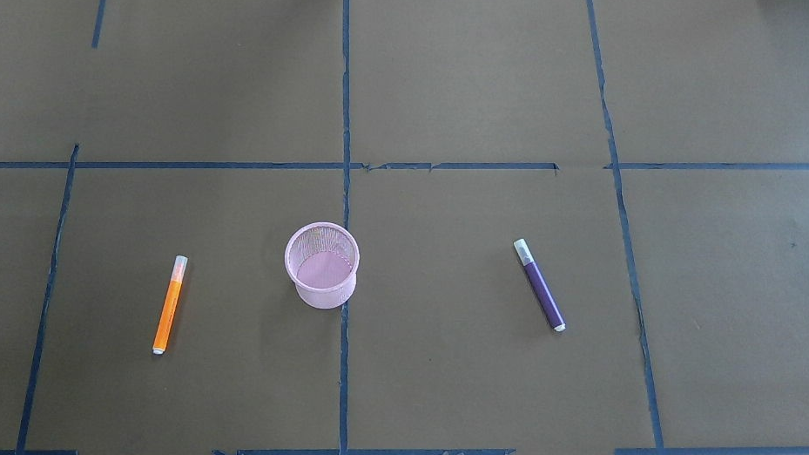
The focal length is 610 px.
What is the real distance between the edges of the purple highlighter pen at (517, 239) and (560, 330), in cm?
13.7
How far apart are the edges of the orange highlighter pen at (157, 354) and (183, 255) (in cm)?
13.6
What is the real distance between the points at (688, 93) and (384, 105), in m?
0.471
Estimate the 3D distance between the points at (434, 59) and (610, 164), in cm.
31.5
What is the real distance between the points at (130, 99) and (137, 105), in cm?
1.6
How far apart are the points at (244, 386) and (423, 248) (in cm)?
30.4
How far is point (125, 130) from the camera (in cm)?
91.6
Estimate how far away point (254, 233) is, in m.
0.859
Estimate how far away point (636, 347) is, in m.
0.805
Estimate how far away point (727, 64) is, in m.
0.971
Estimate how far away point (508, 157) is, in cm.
90.2
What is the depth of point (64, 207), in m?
0.867
